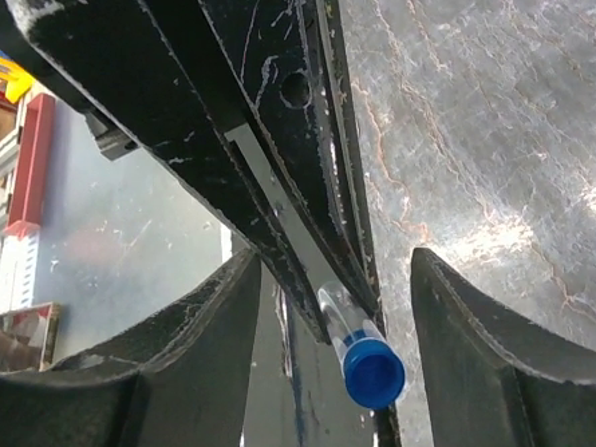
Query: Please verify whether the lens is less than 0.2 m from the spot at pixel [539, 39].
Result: nope
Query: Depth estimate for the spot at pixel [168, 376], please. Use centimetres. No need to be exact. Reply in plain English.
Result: Seen from the camera, the spot at pixel [168, 376] lies at a depth of 7 cm.
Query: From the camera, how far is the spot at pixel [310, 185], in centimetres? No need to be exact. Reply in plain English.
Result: The spot at pixel [310, 185] lies at roughly 14 cm from the camera.
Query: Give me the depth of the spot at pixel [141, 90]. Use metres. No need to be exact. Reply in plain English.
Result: The spot at pixel [141, 90] appears at a camera distance of 0.11 m.
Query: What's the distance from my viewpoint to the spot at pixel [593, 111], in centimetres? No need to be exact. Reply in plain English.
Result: The spot at pixel [593, 111] lies at roughly 28 cm from the camera.
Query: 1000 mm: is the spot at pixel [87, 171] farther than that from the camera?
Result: nope
